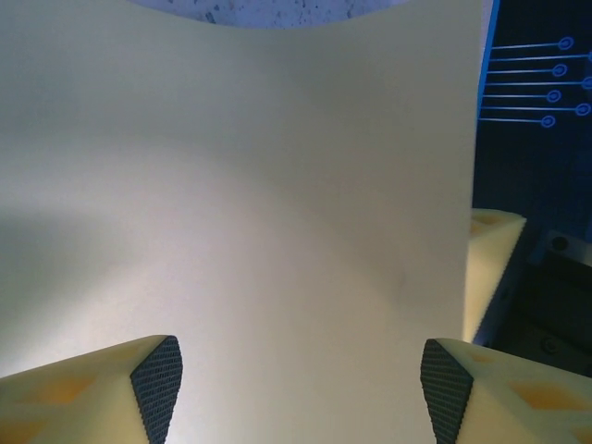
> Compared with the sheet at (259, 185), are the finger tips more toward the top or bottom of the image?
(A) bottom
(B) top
A
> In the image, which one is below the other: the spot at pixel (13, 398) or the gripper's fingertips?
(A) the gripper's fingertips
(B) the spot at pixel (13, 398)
B
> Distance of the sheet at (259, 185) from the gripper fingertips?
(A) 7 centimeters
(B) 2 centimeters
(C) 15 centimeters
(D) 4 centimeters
A
